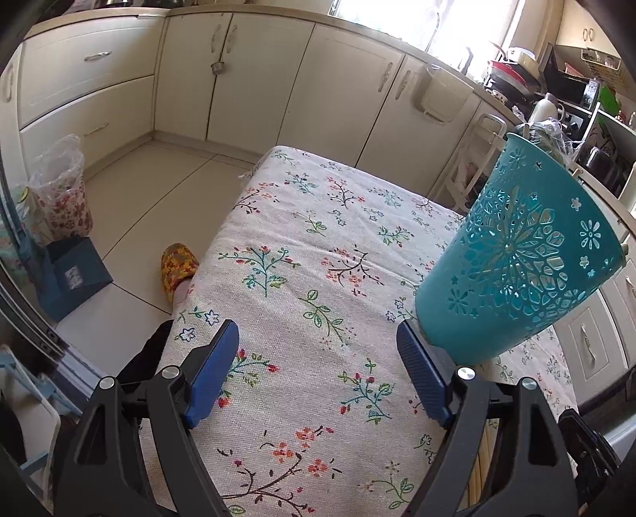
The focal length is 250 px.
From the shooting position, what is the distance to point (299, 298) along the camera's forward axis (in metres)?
0.162

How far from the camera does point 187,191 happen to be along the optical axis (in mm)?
839

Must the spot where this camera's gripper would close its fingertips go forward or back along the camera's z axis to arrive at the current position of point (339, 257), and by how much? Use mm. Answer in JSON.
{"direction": "forward", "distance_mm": 73}

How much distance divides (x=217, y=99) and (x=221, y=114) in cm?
8.1

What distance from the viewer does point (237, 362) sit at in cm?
11.8

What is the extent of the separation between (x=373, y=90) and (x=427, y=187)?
1.636 feet

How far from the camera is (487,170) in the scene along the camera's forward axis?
82.7 cm

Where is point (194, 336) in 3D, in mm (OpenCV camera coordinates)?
(-67, 43, 118)

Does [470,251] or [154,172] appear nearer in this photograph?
[470,251]

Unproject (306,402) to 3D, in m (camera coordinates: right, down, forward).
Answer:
(-0.005, 0.078, 0.116)

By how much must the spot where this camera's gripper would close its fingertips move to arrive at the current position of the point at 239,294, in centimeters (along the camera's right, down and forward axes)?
(-4.8, -1.2, 1.7)

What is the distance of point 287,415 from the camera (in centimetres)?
10.7

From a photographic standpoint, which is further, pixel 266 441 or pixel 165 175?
pixel 165 175

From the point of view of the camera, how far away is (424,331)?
178mm

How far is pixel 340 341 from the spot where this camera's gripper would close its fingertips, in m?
0.031

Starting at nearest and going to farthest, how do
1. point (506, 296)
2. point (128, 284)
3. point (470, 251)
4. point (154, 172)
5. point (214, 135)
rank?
1. point (506, 296)
2. point (470, 251)
3. point (128, 284)
4. point (154, 172)
5. point (214, 135)

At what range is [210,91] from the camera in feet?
2.749

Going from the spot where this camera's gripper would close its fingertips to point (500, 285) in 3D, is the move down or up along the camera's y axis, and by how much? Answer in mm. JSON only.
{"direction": "up", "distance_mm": 18}

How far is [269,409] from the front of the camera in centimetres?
10.6

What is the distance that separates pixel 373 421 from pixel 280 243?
0.143m

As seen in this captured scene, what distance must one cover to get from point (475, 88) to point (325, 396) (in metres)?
1.131

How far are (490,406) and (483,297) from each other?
9.1 cm

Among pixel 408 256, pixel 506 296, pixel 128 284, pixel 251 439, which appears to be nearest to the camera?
pixel 251 439

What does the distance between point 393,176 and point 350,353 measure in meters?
1.026

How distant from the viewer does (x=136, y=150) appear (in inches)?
36.46

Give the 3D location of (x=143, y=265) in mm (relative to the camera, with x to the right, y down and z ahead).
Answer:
(-495, 19, 575)

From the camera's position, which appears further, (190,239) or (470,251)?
(190,239)
